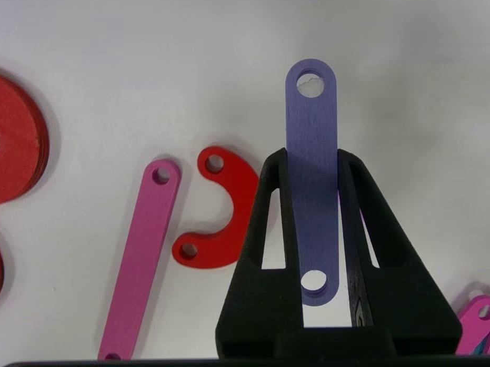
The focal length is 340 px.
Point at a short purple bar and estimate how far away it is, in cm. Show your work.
Location: (311, 167)
Endpoints: (309, 59), (314, 305)
Apparent span = sqrt((314 - 309)^2 + (305 - 59)^2) = 246 px
Real span: about 9.3 cm
Distance from the camera = focal length * real span / apparent span = 340 * 9.3 / 246 = 12.9 cm
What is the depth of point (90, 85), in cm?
17.6
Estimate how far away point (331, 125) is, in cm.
12.3
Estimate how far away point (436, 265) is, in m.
0.200
